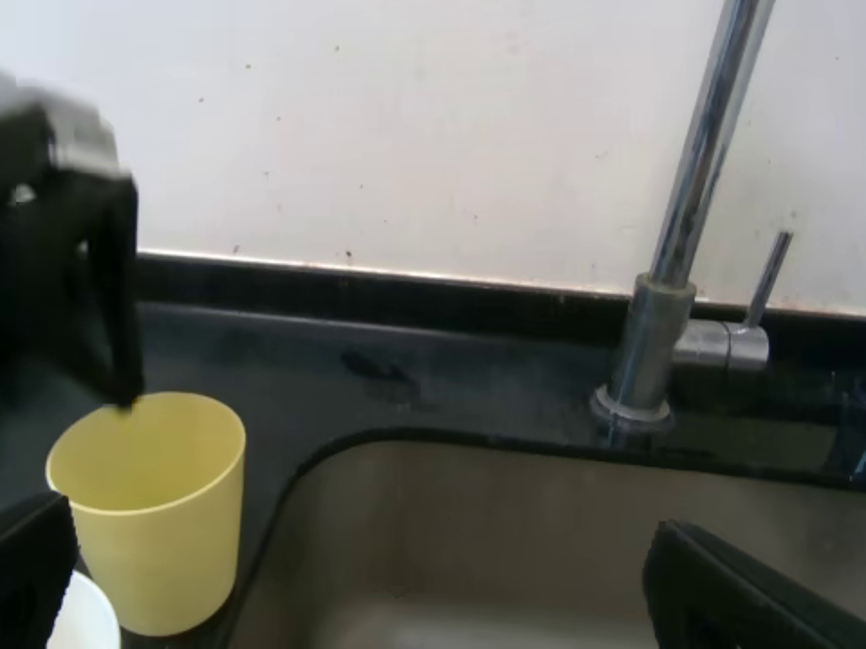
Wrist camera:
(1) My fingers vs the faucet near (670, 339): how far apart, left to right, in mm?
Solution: Right 192 millimetres
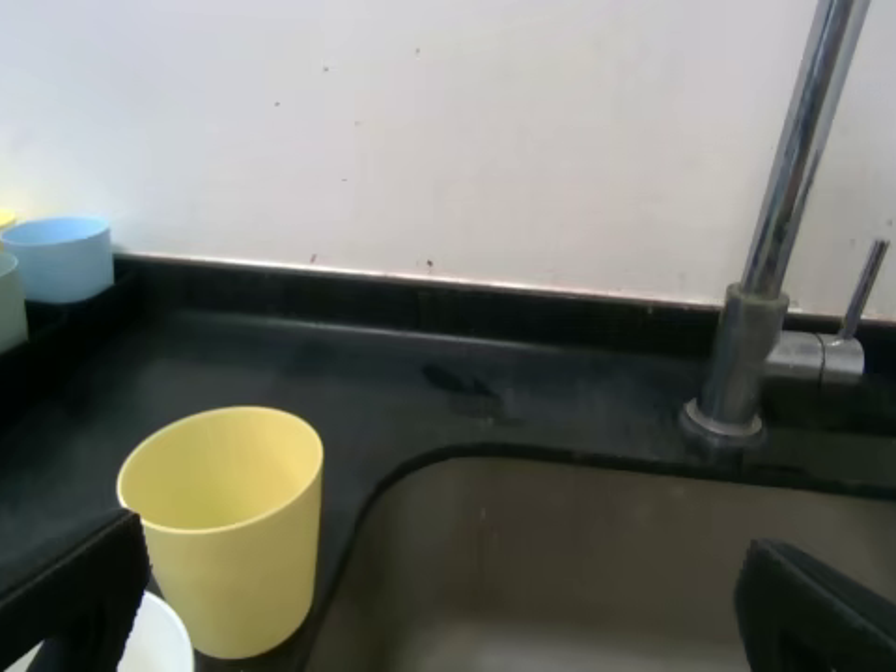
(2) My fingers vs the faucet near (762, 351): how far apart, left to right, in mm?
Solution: Right 193 millimetres
